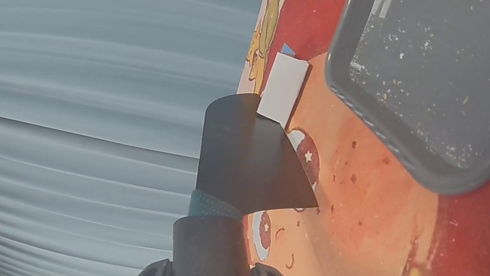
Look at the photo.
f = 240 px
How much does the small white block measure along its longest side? 0.053 m
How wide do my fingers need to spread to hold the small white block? 0.027 m
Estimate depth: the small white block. 0.179 m
